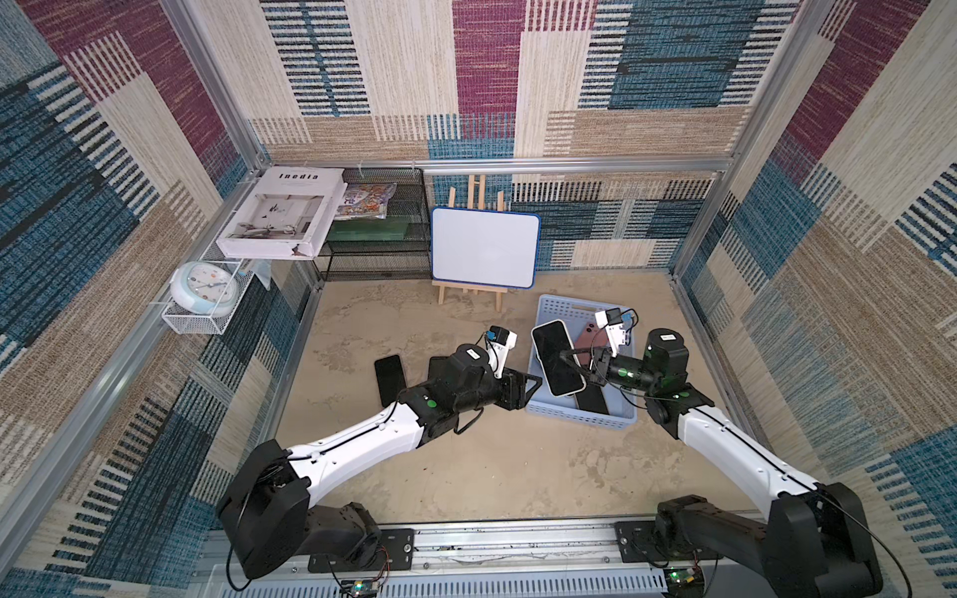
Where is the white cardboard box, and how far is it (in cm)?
(289, 212), 76.6 cm
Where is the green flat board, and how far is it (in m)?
(396, 228), 1.029 m
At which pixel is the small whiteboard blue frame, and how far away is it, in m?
(497, 238), 1.392 m
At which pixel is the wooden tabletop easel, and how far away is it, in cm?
(480, 180), 98.7 cm
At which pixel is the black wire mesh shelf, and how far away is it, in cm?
(396, 247), 117.0 cm
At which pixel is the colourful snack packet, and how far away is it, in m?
(369, 201), 0.858 m
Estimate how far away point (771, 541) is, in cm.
43.4
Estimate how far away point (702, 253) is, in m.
1.135
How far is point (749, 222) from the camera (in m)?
0.934
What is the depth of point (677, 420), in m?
0.601
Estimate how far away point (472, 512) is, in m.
0.796
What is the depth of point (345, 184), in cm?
90.1
